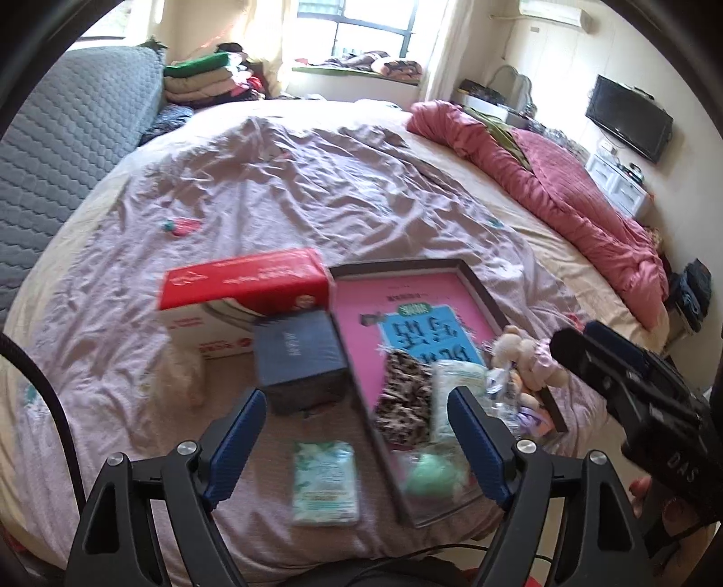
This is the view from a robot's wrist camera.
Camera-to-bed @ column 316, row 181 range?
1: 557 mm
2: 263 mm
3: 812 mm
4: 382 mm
1
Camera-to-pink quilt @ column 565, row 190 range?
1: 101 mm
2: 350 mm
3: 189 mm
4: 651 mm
4
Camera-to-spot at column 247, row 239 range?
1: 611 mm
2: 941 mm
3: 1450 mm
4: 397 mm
4
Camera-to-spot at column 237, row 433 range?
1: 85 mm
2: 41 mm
1
